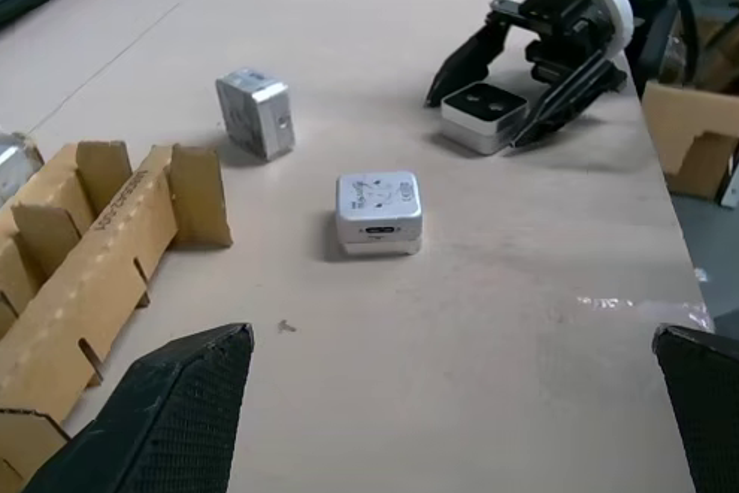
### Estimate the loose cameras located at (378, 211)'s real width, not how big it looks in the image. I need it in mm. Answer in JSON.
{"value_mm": 39}

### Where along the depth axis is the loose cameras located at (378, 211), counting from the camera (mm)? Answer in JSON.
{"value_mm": 266}

